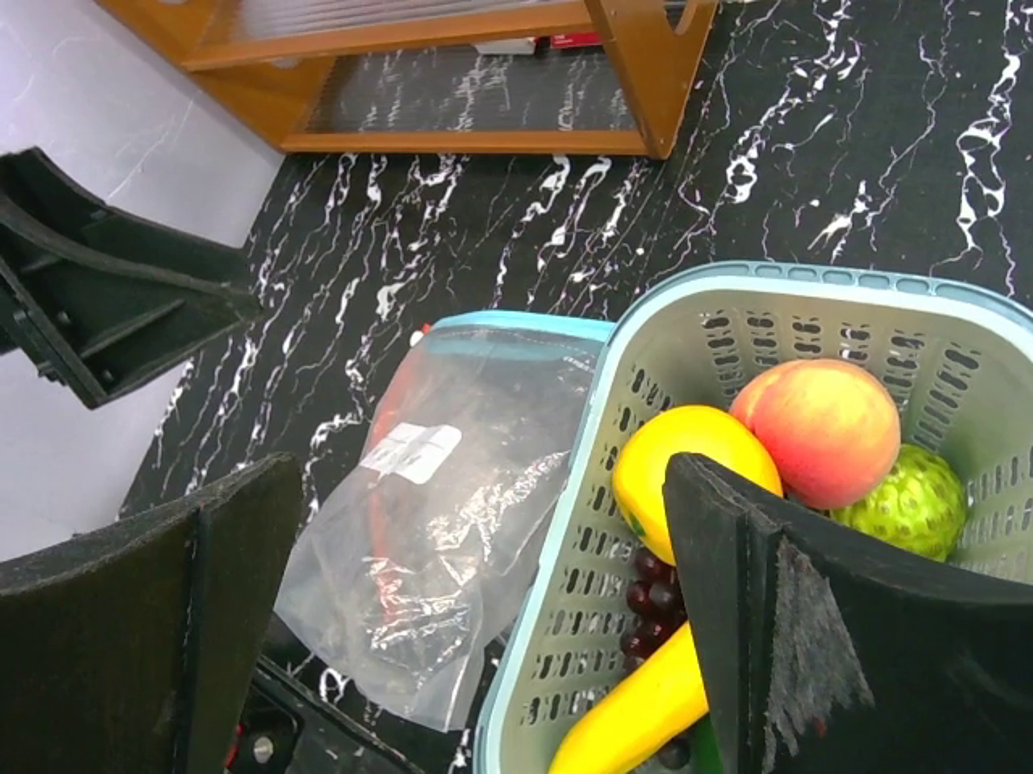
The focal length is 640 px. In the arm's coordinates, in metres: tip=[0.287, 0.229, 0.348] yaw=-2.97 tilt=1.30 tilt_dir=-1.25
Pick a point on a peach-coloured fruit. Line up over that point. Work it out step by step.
Peach-coloured fruit: pixel (815, 429)
Spot straight below the gripper: (727, 580)
Gap right in the picture ≈ 0.071 m
Gap up in the picture ≈ 0.053 m
Picture right, in the arm's axes = (cos(yaw), sin(yaw)) = (cos(-2.97), sin(-2.97)) = (-0.985, -0.171)
Picture up, in the arm's axes = (-sin(yaw), cos(yaw)) = (0.171, -0.985)
Move = gap right · picture right + gap up · picture up = 0.071 · (-0.985, -0.171) + 0.053 · (0.171, -0.985) = (-0.061, -0.064) m
Target = tip + move = (0.287, 0.229) + (-0.061, -0.064) = (0.226, 0.165) m
Distance to move = √((-0.061)² + (-0.064)²) = 0.088 m
Lined up before moving (within 0.02 m)? 0.088 ≥ 0.02, so no
